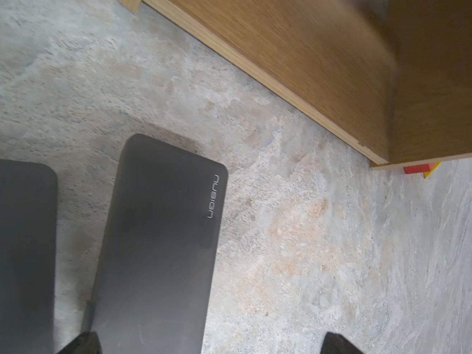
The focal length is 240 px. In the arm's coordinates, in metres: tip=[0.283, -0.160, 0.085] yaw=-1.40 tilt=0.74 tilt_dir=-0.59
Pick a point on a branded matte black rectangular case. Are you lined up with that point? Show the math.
Branded matte black rectangular case: pixel (150, 298)
Spot straight below the gripper: (163, 300)
Gap right in the image ≈ -0.008 m
Gap up in the image ≈ 0.002 m
Image right, in the arm's axes = (cos(yaw), sin(yaw)) = (cos(-1.40), sin(-1.40)) = (0.170, -0.985)
Image up, in the arm's axes = (-sin(yaw), cos(yaw)) = (0.985, 0.170)
Move = gap right × image right + gap up × image up = -0.008 × (0.170, -0.985) + 0.002 × (0.985, 0.170) = (0.001, 0.008) m
New position = tip + move = (0.283, -0.160) + (0.001, 0.008) = (0.284, -0.152) m
Length of the move = √(0.001² + 0.008²) = 0.008 m
Lined up (within 0.02 m)? 0.008 < 0.02, so yes
